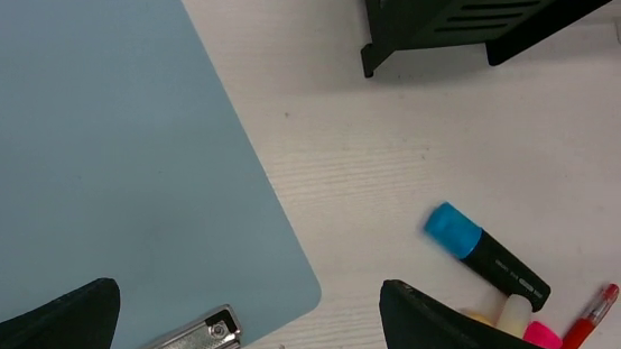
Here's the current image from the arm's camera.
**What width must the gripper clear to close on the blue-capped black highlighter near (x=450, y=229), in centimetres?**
2.4 centimeters

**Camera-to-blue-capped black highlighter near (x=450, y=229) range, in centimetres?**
29.1 centimeters

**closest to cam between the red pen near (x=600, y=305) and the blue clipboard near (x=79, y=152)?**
the blue clipboard

